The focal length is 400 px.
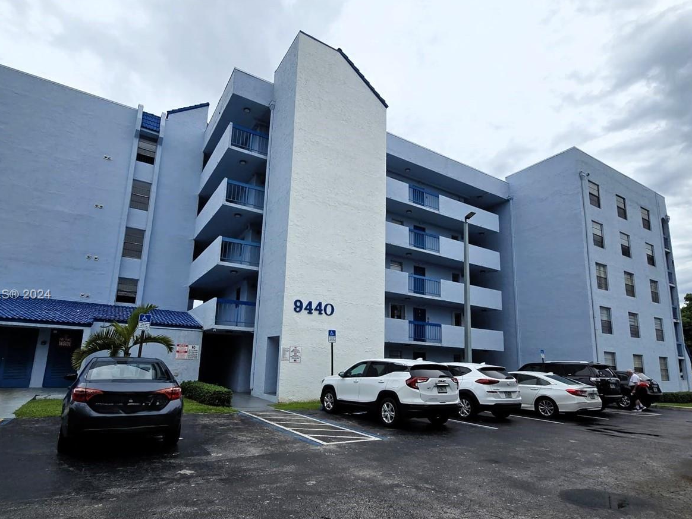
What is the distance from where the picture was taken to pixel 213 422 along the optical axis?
32.4ft

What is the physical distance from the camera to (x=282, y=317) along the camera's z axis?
15.7 metres

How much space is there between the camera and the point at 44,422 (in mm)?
9022

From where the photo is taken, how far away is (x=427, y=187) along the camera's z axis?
27.2 m

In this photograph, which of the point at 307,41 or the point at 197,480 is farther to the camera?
the point at 307,41

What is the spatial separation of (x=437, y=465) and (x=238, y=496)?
134 inches

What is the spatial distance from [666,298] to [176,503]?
35.5 meters

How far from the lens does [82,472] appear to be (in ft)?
17.6

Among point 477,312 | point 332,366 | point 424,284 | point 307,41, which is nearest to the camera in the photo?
point 332,366

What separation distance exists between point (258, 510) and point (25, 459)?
442cm

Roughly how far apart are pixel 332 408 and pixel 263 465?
6.39m

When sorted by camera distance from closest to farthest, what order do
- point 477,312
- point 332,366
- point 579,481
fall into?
point 579,481, point 332,366, point 477,312

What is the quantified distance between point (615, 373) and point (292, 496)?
18.5 metres

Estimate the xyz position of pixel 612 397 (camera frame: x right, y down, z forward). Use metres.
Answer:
(10.53, 5.52, 15.70)

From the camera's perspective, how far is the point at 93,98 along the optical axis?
23053 mm

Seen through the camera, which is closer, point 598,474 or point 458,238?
point 598,474

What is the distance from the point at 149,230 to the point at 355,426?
18192 mm

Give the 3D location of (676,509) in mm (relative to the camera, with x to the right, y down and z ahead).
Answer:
(4015, 3052, 4712)

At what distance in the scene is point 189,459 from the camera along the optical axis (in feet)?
20.4

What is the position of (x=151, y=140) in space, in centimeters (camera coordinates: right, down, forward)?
(-1177, -706, 2469)

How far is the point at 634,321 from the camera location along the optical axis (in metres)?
26.2

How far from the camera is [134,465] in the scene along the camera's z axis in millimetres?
5753

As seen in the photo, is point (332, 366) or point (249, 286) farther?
point (249, 286)
